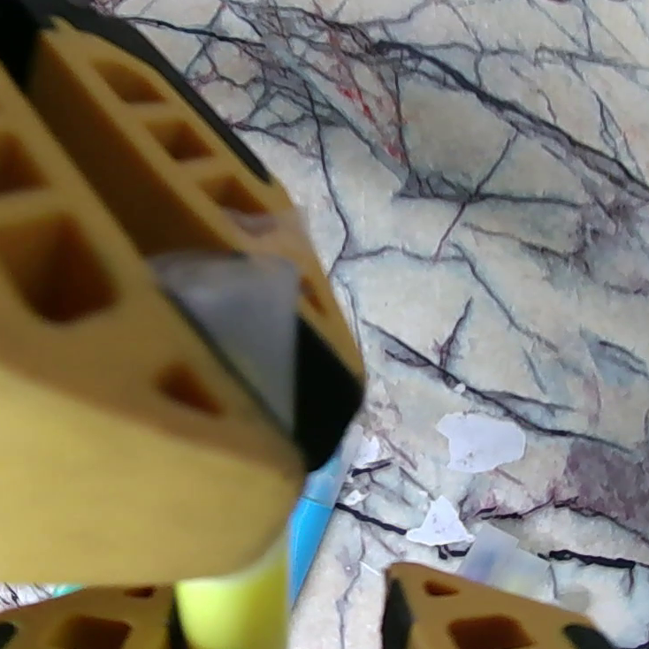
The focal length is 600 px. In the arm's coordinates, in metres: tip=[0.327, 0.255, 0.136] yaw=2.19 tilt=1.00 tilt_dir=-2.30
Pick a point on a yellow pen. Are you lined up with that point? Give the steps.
Yellow pen: pixel (234, 631)
Spot straight below the gripper: (306, 544)
Error right in the picture ≈ -0.001 m
Error up in the picture ≈ -0.012 m
Picture right, in the arm's axes = (cos(yaw), sin(yaw)) = (cos(2.19), sin(2.19)) = (-0.580, 0.814)
Picture up, in the arm's axes = (-sin(yaw), cos(yaw)) = (-0.814, -0.580)
Move = error right * picture right + error up * picture up = -0.001 * (-0.580, 0.814) + (-0.012) * (-0.814, -0.580) = (0.010, 0.006) m
Target = tip + move = (0.327, 0.255) + (0.010, 0.006) = (0.337, 0.261) m
Length of the move = sqrt(0.010^2 + 0.006^2) = 0.012 m
Lined up (within 0.02 m)? 0.012 < 0.02, so yes
